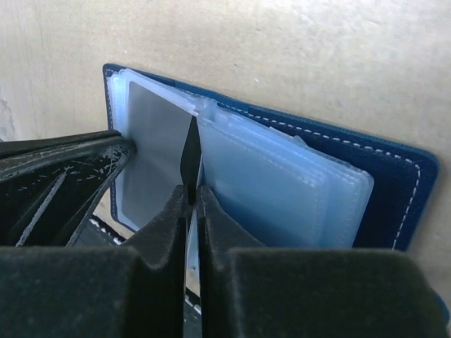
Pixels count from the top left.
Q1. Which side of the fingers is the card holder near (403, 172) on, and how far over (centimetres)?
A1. Right 5.8 cm.

